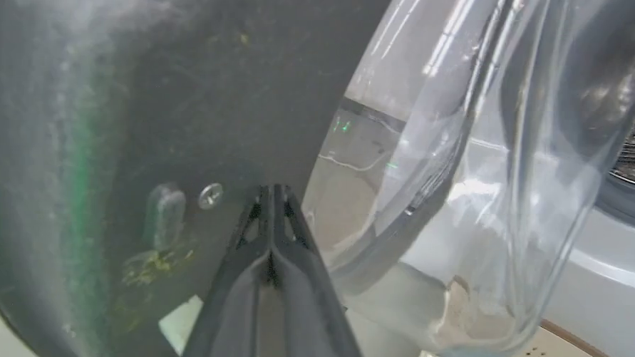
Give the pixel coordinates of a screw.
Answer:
[212, 196]

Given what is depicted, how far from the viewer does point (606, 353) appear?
0.545 metres

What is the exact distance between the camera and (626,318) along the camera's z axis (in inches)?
19.95

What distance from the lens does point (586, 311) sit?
0.531m

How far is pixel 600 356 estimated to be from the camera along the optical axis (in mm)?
497

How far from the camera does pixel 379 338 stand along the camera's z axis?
602mm

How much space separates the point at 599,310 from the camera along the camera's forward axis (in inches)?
20.46

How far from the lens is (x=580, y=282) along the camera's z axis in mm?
515

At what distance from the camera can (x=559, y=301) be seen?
1.785 feet
